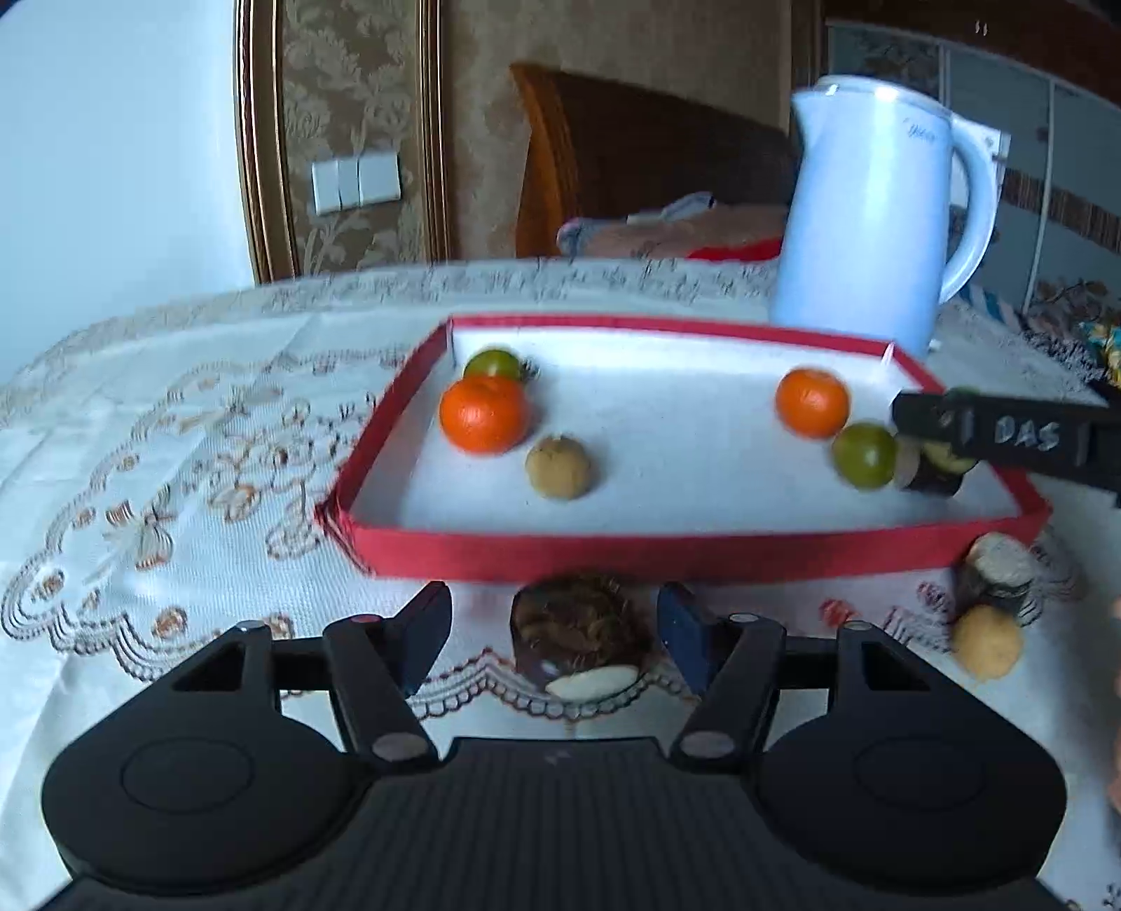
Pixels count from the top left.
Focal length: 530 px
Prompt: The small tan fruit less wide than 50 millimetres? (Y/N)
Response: Y.

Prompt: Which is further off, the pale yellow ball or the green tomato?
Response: green tomato

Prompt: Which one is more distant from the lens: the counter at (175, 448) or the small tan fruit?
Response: counter

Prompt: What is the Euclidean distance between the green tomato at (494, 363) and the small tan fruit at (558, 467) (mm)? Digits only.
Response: 88

